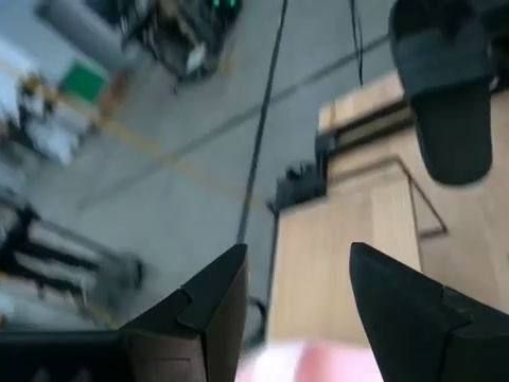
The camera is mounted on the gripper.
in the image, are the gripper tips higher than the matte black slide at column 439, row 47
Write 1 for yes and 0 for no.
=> 0
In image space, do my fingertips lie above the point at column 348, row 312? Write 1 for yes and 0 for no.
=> 1
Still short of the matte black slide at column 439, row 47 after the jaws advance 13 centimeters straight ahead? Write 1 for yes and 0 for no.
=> 1
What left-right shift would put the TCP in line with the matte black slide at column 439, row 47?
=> Right 7.1 inches
